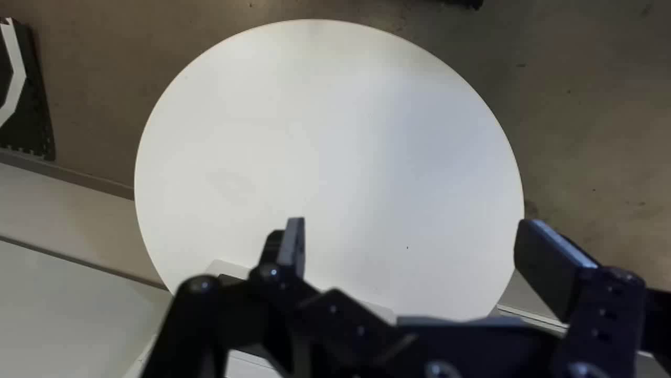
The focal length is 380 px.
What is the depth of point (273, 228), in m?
0.898
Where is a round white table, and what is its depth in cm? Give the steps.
Location: (336, 130)
Opposite edges: (139, 145), (520, 182)
Size in pixels = sqrt((520 - 139)^2 + (182 - 145)^2) = 383 px
Real size ≈ 82.9 cm
Distance from the camera = focal length * real size / size in pixels = 380 * 82.9 / 383 = 82.3 cm
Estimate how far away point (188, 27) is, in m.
1.442
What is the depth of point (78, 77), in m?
1.603
